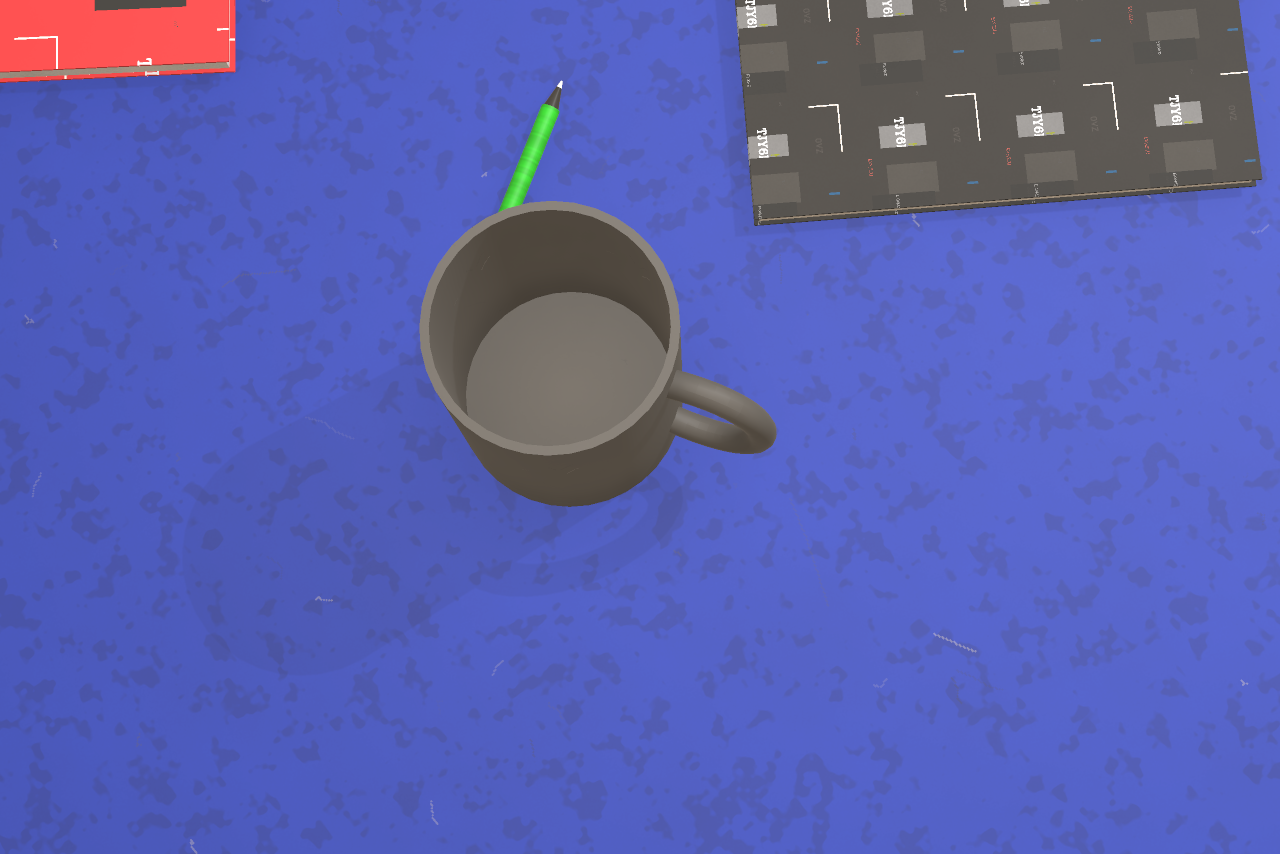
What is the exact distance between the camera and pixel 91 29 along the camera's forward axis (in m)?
0.795

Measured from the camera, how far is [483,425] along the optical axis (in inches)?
30.35

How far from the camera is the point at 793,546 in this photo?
764 mm

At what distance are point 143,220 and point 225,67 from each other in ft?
0.219

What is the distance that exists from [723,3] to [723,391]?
0.196 m

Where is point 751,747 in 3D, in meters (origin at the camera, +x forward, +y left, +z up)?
(0.751, -0.040, -0.115)

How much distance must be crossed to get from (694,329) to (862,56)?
121 millimetres

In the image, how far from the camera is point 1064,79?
0.783 meters

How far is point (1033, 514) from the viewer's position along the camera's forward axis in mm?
763

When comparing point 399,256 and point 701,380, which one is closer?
point 701,380

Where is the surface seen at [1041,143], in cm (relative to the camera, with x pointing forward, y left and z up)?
(77.9, -14.9, 10.5)

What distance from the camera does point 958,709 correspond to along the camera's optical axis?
0.751 m

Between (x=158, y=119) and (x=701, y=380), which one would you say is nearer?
(x=701, y=380)

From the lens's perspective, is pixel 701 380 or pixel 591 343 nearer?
pixel 701 380

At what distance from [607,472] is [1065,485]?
17.4 centimetres

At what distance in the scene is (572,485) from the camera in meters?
0.721

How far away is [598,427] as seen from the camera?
0.770 metres

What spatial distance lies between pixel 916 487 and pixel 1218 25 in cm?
20.9

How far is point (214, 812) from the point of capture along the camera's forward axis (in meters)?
0.752

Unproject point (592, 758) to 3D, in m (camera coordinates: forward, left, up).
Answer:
(0.752, 0.017, -0.119)

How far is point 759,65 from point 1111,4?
0.134 meters
